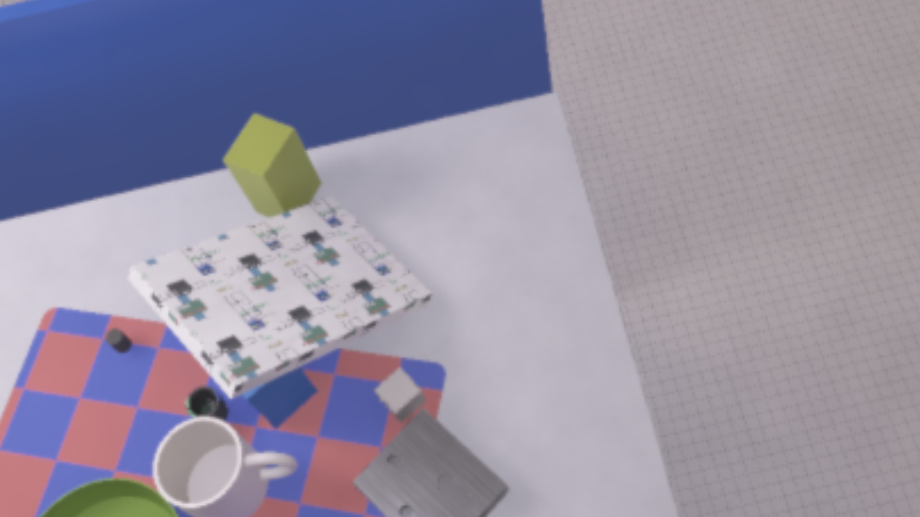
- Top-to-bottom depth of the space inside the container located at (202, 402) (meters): 0.029
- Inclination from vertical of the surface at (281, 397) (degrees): 0
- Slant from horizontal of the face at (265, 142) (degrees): 1
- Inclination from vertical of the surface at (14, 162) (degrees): 0
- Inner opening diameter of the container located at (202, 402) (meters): 0.025
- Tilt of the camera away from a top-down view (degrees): 26
